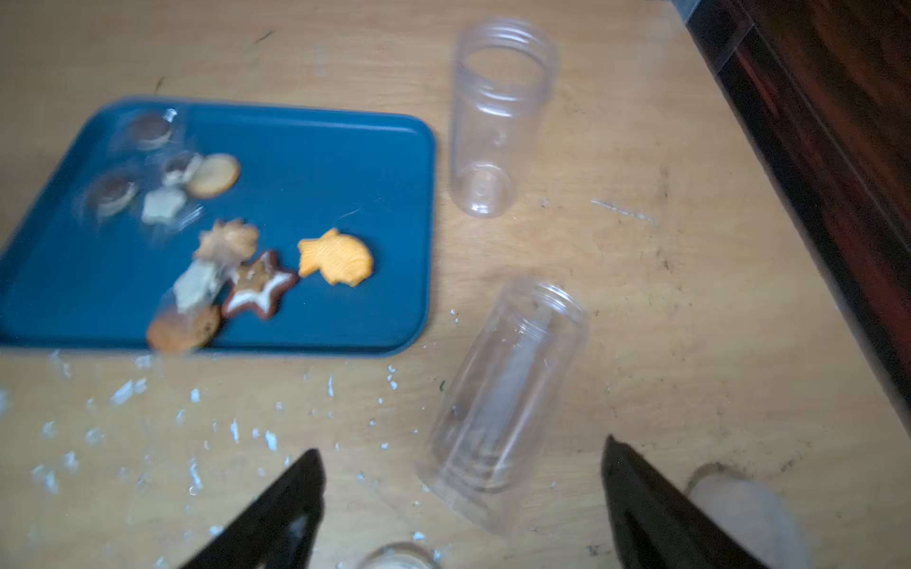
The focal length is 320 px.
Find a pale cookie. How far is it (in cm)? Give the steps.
Position in the image: (216, 174)
Opposite edges: (197, 197), (231, 156)
Size in the image = √((231 − 197)² + (197 − 156)²) = 53 px
Actual size ≈ 4.4 cm
Depth = focal length × actual size ÷ size in the image = 320 × 4.4 ÷ 53 = 26.6 cm
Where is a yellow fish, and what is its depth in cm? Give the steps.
Position in the image: (337, 253)
Opposite edges: (332, 284), (337, 230)
Size in the image = √((337 − 332)² + (284 − 230)²) = 54 px
Actual size ≈ 4.0 cm
Depth = focal length × actual size ÷ size in the image = 320 × 4.0 ÷ 54 = 23.7 cm
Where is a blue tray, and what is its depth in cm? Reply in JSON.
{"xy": [337, 169], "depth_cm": 29.3}
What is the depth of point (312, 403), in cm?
21.8
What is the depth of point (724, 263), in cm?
29.0
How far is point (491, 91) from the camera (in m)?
0.190
